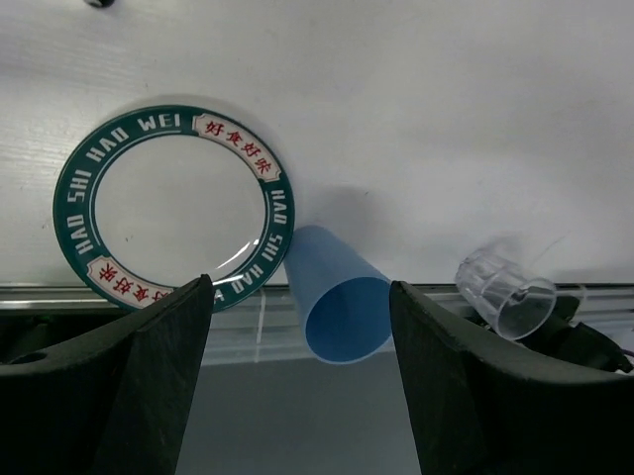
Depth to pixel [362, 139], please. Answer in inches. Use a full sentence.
The range from the camera to pixel [362, 139] is 15.2 in.

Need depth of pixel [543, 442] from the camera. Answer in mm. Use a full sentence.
Looking through the camera, pixel [543, 442] is about 54 mm away.

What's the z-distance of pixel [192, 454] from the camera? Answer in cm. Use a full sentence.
Seen from the camera, pixel [192, 454] lies at a depth of 49.3 cm.

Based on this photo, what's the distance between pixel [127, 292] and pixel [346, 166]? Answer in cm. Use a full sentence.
A straight line from pixel [127, 292] to pixel [346, 166] would be 24.2 cm long.

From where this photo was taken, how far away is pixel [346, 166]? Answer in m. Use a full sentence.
From where the picture was taken, pixel [346, 166] is about 0.392 m away.

